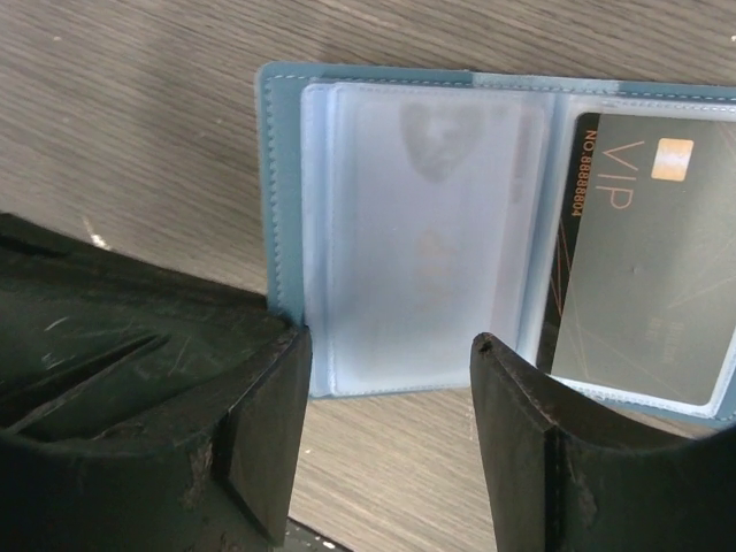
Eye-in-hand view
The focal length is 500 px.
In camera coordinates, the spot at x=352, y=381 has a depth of 15.8cm.
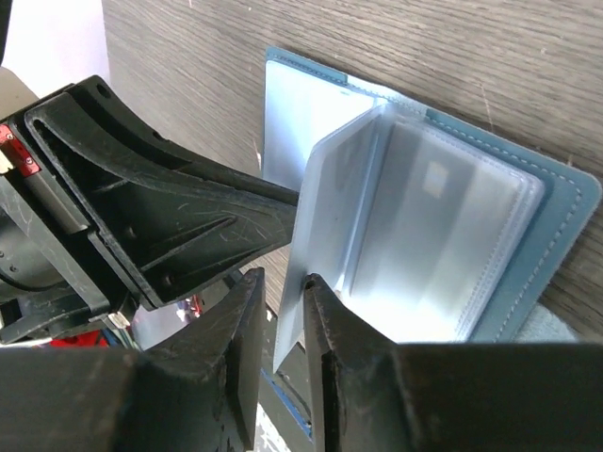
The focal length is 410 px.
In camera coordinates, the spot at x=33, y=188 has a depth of 15.6cm.
